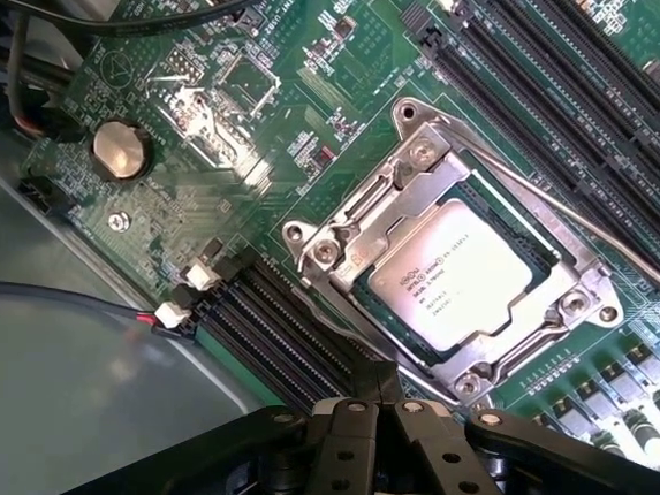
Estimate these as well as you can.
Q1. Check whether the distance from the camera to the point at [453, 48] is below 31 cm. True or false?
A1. True

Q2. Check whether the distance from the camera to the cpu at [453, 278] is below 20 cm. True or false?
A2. True

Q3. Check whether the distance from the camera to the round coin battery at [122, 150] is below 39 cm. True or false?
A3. True

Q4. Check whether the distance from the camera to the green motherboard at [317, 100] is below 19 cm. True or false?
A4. True

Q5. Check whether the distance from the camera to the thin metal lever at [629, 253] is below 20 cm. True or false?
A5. True

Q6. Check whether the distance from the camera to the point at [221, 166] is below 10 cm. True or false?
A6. False

